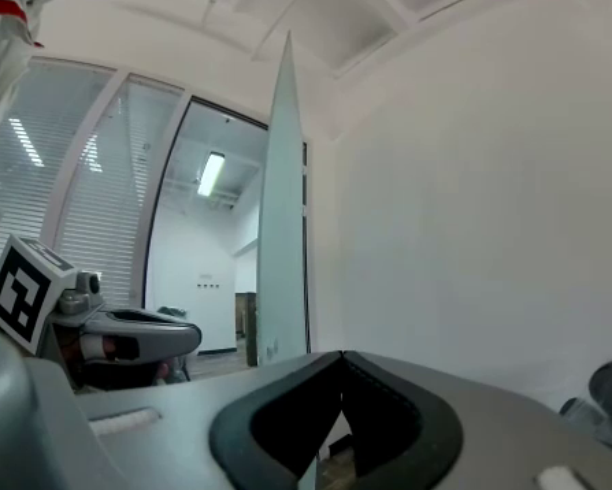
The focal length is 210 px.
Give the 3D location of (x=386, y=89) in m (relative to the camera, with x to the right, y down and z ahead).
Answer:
(0.570, -1.212, 1.290)

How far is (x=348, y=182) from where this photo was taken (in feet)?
4.736

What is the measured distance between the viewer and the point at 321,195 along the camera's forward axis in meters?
1.473

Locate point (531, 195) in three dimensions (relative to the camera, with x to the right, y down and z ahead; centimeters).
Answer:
(89.2, -21.4, 51.7)

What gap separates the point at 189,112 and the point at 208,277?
3470 mm

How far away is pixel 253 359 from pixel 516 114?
152.52 inches

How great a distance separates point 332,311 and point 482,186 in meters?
1.110

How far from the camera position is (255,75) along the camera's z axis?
132.9cm

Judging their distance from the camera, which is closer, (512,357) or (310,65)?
(512,357)

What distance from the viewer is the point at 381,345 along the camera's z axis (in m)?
1.035

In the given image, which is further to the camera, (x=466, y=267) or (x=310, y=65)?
(x=310, y=65)

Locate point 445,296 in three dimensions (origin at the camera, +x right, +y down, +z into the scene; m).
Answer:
(0.631, 0.239, 0.789)

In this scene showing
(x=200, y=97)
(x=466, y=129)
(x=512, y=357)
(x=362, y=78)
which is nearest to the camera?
(x=512, y=357)

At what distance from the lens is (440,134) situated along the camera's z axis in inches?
35.26

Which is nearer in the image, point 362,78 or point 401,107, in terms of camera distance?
point 401,107

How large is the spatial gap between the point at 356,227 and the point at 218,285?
3.598 metres

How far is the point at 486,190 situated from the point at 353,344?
3.726 ft

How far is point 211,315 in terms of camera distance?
3.856 meters

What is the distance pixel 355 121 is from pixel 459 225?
1224 mm

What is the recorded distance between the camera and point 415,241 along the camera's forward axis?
3.143 feet

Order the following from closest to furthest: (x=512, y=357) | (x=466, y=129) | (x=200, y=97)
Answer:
(x=512, y=357)
(x=466, y=129)
(x=200, y=97)

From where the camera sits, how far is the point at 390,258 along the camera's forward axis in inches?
42.17

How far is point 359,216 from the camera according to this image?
4.286 feet
